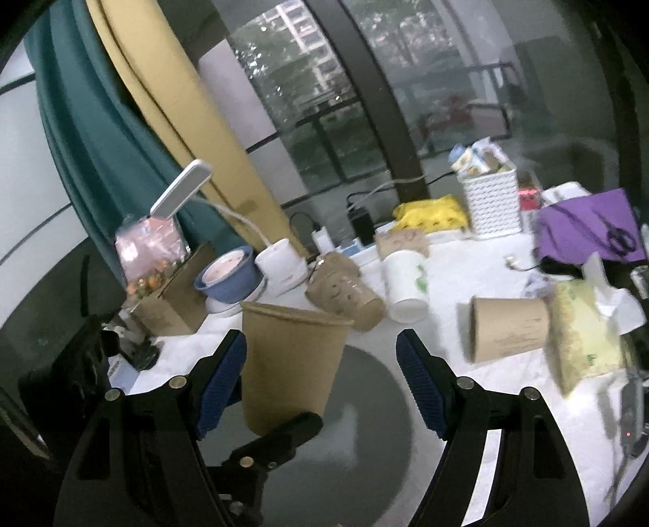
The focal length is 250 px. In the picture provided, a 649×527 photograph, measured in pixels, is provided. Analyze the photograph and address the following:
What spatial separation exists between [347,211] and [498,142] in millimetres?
448

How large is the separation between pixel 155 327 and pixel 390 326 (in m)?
0.62

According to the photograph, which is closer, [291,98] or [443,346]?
[443,346]

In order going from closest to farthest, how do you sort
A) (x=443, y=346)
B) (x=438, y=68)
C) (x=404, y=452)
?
(x=404, y=452), (x=443, y=346), (x=438, y=68)

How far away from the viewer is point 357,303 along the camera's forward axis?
0.34 m

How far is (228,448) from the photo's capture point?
25.5 cm

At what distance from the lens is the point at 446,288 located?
0.34 metres

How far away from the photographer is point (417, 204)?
45.5 centimetres

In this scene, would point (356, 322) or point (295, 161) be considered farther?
point (295, 161)

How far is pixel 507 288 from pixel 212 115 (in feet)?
1.92

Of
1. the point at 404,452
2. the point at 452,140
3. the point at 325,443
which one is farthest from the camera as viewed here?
the point at 452,140

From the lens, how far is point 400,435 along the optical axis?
0.20m

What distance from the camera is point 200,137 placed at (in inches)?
16.31

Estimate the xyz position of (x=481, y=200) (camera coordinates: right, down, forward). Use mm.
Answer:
(261, -109, 341)

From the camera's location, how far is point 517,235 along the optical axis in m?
0.34

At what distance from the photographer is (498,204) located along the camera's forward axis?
0.33m

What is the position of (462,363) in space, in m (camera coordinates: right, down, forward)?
(0.160, 0.111, 0.238)

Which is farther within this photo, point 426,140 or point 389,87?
point 426,140

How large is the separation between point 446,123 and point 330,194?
359 mm

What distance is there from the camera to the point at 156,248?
57.8 cm

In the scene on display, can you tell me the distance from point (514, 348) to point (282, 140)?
628 millimetres

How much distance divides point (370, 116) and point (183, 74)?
1.320ft

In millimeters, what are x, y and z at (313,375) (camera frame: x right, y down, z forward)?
(-5, 61, 131)
